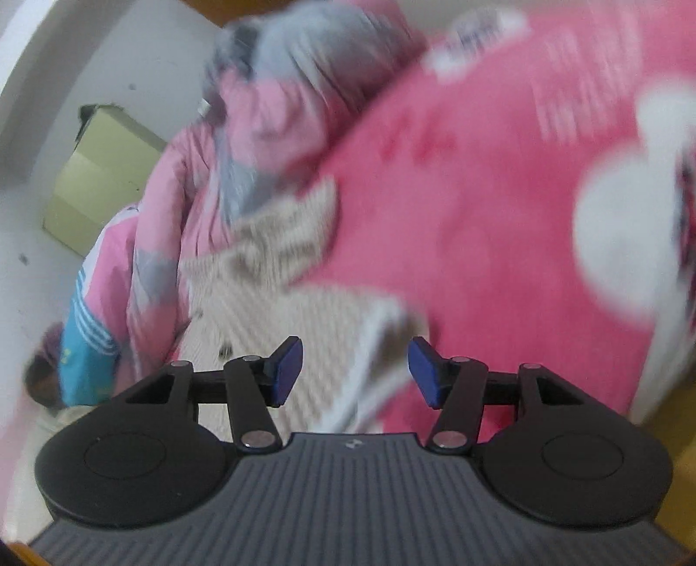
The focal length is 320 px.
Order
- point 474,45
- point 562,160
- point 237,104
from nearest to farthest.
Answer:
1. point 562,160
2. point 474,45
3. point 237,104

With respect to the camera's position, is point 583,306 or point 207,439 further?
point 583,306

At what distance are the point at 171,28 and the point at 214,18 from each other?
1.501 feet

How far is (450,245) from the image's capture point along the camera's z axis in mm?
234

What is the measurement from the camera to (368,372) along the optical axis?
0.658 feet

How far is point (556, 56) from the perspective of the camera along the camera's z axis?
24.0cm

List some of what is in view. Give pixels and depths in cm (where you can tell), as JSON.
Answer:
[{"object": "sweater", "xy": [278, 300]}, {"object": "quilt", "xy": [269, 113], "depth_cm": 56.2}]

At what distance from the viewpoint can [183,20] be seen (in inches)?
65.52

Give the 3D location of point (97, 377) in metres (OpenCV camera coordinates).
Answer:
(-0.748, 0.317, 0.686)

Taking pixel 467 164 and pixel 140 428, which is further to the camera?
pixel 467 164

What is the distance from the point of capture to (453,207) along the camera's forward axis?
0.26 metres

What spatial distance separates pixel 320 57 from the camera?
1.653 ft

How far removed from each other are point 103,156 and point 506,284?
8.174ft

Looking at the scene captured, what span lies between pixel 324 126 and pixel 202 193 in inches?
16.92

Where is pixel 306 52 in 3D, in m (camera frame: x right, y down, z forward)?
(-0.089, -0.405, 0.504)

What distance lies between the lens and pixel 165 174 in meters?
0.79

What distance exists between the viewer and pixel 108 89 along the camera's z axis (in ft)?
5.62

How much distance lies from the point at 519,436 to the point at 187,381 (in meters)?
0.08
